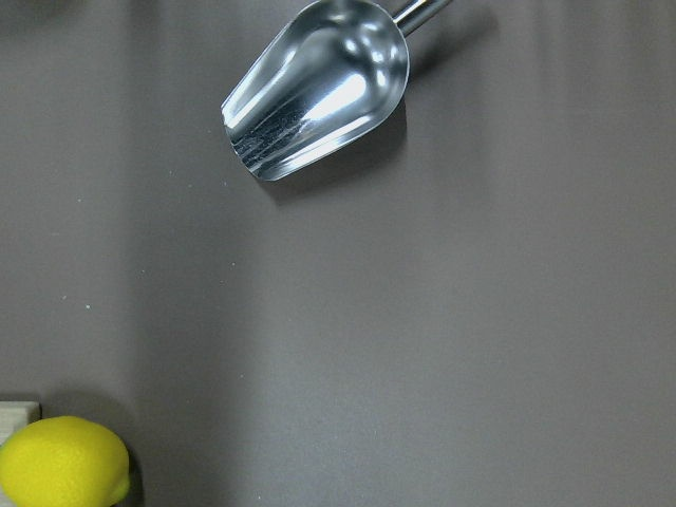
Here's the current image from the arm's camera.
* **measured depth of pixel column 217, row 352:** 37.7 cm
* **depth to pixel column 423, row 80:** 37.5 cm
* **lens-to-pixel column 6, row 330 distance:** 37.9 cm
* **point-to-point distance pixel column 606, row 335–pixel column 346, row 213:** 22.0 cm
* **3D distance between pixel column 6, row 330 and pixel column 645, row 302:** 49.4 cm
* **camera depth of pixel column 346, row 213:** 37.6 cm
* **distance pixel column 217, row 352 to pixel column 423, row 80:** 26.2 cm
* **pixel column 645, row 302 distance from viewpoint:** 37.3 cm
